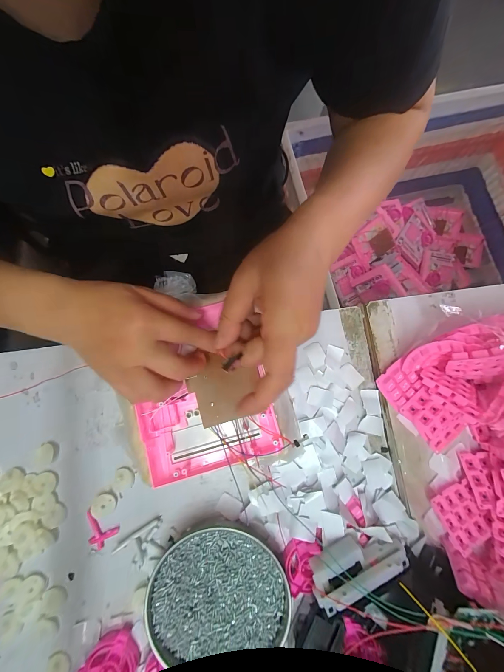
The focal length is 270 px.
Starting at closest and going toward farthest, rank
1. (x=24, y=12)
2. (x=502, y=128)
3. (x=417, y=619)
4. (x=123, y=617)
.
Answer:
1. (x=24, y=12)
2. (x=417, y=619)
3. (x=123, y=617)
4. (x=502, y=128)

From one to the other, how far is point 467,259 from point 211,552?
1.283 meters

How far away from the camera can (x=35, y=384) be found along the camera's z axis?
0.312 meters

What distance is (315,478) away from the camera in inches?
11.65

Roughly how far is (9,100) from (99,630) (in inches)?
19.81

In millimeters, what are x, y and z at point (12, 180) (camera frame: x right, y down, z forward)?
(-226, -146, 253)

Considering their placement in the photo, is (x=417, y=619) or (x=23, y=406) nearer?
(x=417, y=619)

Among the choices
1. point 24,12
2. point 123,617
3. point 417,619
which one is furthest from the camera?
point 123,617

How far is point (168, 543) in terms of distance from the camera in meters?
0.289

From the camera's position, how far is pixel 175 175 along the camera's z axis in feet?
0.671

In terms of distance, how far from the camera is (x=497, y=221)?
40.16 inches

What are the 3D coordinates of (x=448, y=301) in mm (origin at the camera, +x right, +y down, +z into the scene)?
(241, -42, 328)

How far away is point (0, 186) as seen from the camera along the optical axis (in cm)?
24.8

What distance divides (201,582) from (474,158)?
1.369 m

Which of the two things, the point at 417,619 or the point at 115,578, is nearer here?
the point at 417,619

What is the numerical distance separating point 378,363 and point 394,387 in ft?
0.106

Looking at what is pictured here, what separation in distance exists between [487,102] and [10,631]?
1.516 meters

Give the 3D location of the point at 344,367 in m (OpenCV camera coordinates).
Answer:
(0.111, 0.037, 0.322)

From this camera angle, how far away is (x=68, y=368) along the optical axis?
313 millimetres

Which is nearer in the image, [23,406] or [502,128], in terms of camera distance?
[23,406]

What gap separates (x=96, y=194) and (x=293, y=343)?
184mm

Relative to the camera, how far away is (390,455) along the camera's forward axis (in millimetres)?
304

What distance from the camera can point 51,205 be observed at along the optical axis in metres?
0.282
